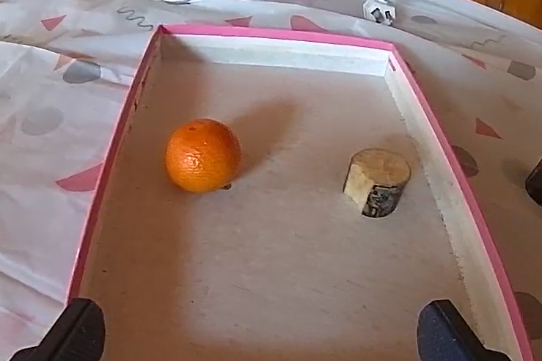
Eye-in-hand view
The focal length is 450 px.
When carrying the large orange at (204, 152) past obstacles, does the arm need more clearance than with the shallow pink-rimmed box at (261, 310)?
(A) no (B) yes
(A)
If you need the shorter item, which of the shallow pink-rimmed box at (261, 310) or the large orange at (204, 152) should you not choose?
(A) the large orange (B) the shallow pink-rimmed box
(B)
